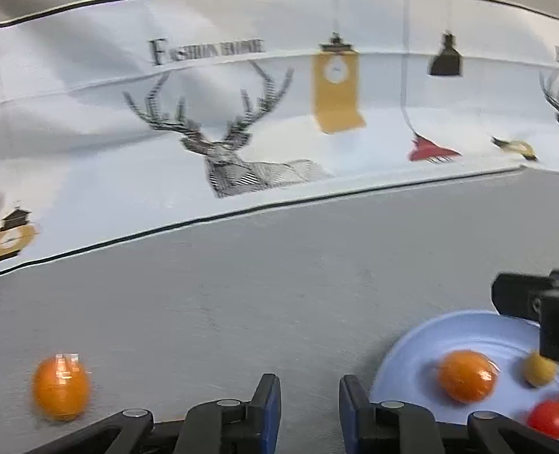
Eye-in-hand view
Taking depth into account, the surface at (x=107, y=323) and the surface at (x=305, y=442) are 6.6 inches apart.
The surface at (x=124, y=201) sits 16.0 inches from the camera.
Looking through the camera, the surface at (x=547, y=386) is about 10.3 inches away.
The image puts the surface at (x=107, y=323) at a depth of 11.6 inches.
The camera sees the surface at (x=437, y=205) at a depth of 17.1 inches.
As the crow flies, the surface at (x=2, y=347) to the surface at (x=211, y=348) is 6.5 inches.
The distance from the camera to the surface at (x=305, y=442) comes out to 9.4 inches.
The straight-line distance between the surface at (x=547, y=386) and the surface at (x=124, y=201) is 16.2 inches.
